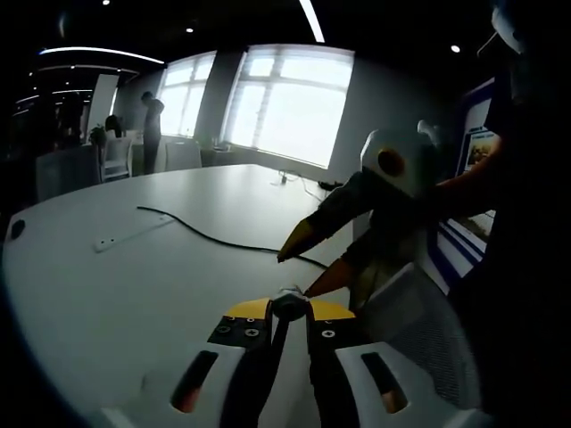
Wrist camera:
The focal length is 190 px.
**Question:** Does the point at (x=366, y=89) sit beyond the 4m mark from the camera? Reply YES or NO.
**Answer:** NO

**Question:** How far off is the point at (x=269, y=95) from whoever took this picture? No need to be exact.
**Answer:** 2.3m

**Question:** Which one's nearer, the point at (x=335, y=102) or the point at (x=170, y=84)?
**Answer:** The point at (x=335, y=102)

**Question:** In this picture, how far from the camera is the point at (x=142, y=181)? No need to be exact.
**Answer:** 0.8m

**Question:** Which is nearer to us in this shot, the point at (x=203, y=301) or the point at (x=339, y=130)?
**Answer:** The point at (x=203, y=301)

